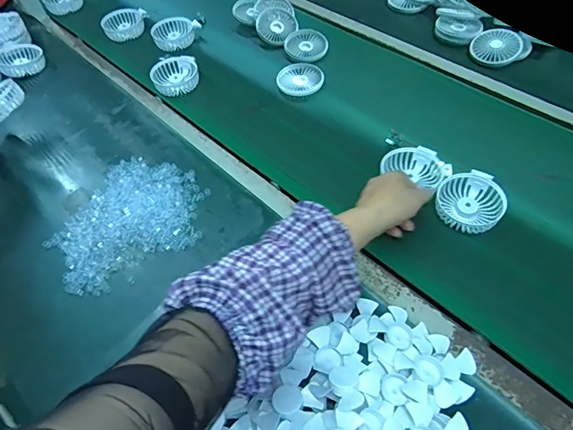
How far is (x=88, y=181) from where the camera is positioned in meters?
0.66

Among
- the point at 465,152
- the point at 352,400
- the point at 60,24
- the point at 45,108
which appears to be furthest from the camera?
the point at 60,24

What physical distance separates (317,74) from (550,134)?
1.366 feet

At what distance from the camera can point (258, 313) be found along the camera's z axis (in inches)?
12.51

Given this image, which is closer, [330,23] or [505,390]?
[505,390]

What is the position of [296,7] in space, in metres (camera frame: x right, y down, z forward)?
(0.023, -0.470, 0.904)

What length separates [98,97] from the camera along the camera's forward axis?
2.612 ft

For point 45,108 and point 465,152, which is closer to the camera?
point 465,152

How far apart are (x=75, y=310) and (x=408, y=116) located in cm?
64.3

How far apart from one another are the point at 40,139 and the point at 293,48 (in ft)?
1.73

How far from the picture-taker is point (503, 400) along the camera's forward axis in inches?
16.43

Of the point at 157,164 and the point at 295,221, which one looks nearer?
the point at 295,221

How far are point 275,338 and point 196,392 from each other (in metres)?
0.09

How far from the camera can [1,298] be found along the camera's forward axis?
55.2cm

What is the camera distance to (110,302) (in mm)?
539

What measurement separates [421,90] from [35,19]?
0.96 meters

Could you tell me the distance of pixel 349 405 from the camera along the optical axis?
39.2cm

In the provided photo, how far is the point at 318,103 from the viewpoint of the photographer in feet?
2.57

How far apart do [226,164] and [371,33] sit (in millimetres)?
485

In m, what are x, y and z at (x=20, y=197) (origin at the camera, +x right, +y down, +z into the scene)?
(-0.444, -0.029, 0.666)

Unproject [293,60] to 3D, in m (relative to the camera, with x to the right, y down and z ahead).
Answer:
(0.014, -0.323, 0.830)

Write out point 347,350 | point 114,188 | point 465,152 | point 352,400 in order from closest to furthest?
point 352,400 → point 347,350 → point 114,188 → point 465,152

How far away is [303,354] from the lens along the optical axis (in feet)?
1.49
